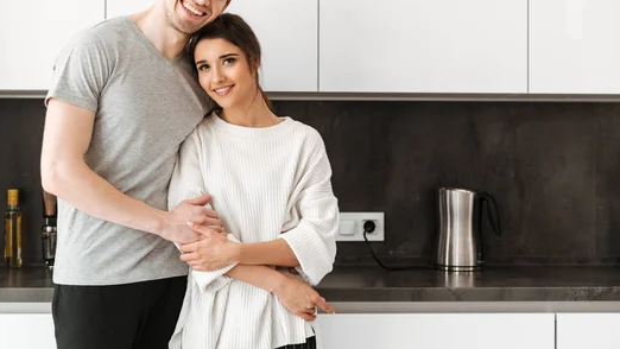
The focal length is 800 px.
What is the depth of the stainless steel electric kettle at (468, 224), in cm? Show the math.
Endpoints: (468, 189), (468, 270)
True span ≈ 23.4 cm
Span in pixels = 270 - 189 = 81 px
Distance = focal length × true span / span in pixels = 800 × 23.4 / 81 = 231.1 cm
